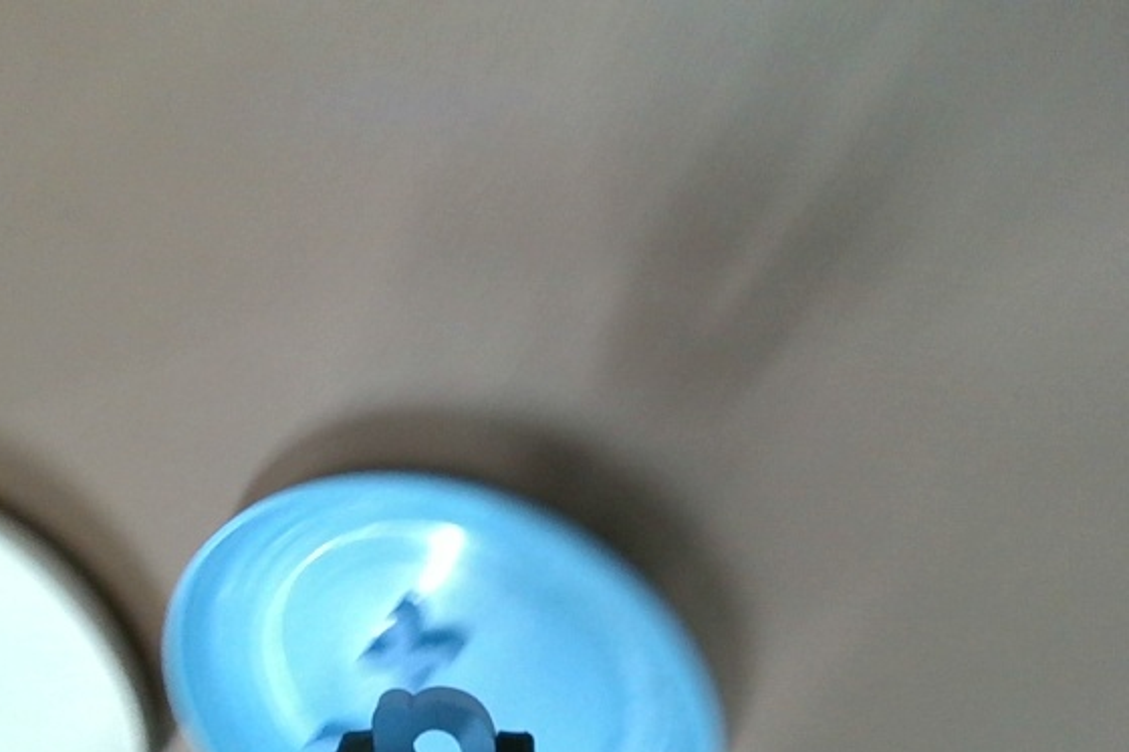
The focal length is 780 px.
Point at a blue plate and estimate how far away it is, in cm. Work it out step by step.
Position in the image: (355, 585)
Opposite edges: (168, 624), (715, 688)
Span in pixels = sqrt((715 - 168)^2 + (688 - 624)^2) = 551 px
True span ≈ 18.5 cm
Depth = focal length * true span / span in pixels = 780 * 18.5 / 551 = 26.2 cm
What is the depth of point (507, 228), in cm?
20.3
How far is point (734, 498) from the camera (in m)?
0.222
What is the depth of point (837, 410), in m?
0.204
